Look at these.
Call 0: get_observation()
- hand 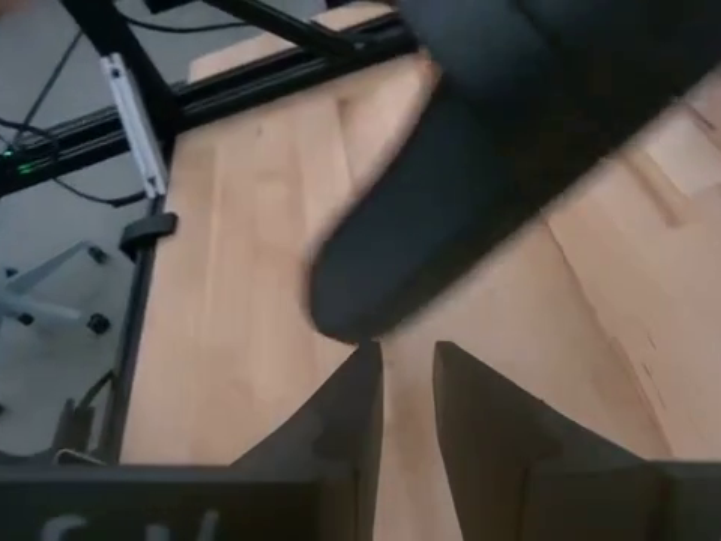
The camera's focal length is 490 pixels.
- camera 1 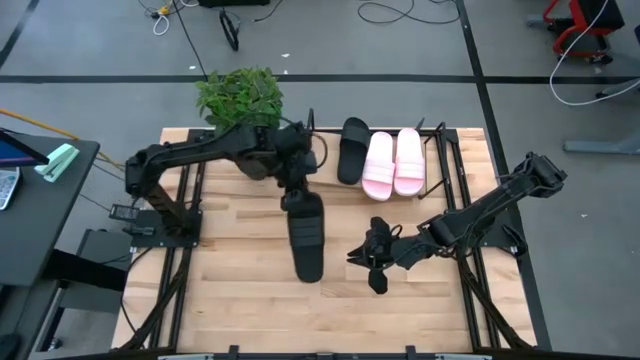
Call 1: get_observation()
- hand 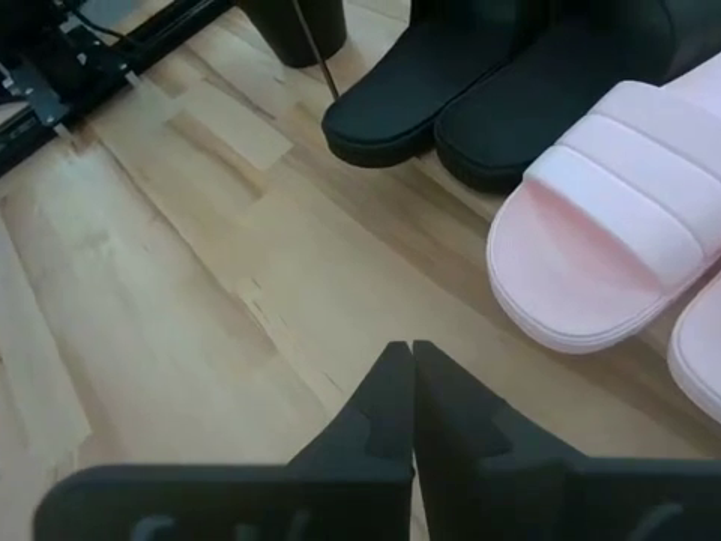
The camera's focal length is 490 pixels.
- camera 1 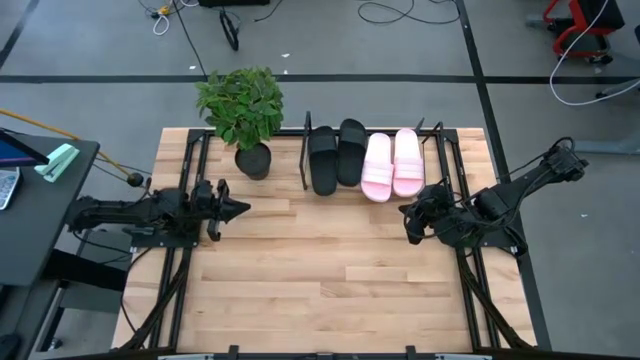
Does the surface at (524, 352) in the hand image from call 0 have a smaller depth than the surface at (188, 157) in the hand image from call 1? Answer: yes
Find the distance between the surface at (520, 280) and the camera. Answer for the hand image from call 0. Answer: 0.334 m
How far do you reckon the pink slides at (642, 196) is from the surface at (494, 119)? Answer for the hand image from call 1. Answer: 0.113 m
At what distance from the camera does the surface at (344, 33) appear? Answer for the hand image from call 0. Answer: 0.551 m
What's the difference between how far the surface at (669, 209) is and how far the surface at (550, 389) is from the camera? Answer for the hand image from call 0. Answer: 0.051 m
